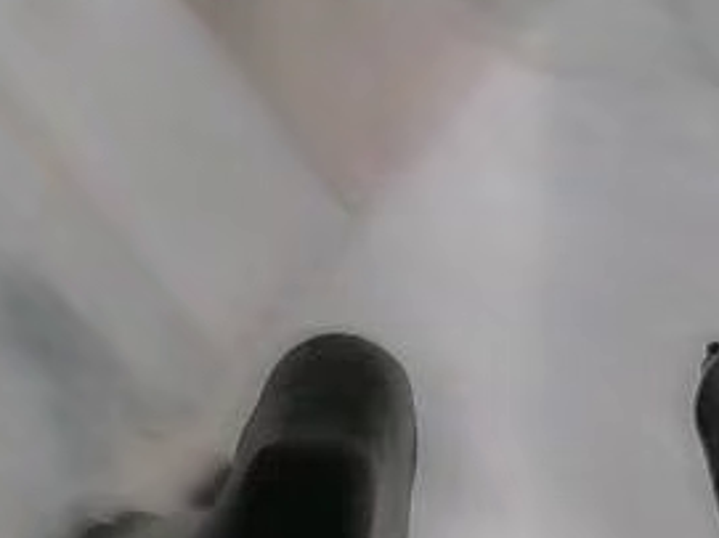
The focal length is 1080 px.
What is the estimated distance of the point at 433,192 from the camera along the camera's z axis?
2.082ft

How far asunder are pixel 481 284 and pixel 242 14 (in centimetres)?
21.6

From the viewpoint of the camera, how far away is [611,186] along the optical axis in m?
0.628

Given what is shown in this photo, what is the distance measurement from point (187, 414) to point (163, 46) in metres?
0.221

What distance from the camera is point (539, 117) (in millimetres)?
634

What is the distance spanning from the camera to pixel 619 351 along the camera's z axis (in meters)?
0.620

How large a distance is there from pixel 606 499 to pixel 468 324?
0.128m

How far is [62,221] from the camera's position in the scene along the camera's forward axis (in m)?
0.648

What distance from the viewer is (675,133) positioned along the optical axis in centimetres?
62.8

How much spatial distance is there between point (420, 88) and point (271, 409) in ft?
1.861

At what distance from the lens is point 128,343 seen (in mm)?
640

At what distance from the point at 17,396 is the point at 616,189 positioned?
375 millimetres

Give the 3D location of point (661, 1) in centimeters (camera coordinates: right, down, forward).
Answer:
(18.0, -15.9, 63.5)

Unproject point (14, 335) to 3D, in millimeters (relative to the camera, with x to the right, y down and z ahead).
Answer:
(-205, 40, 646)

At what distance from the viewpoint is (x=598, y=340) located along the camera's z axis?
0.621m

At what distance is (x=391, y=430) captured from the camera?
0.276ft

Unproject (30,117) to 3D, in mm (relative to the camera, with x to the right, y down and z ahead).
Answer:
(-198, -91, 656)

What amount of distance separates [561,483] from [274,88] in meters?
0.287
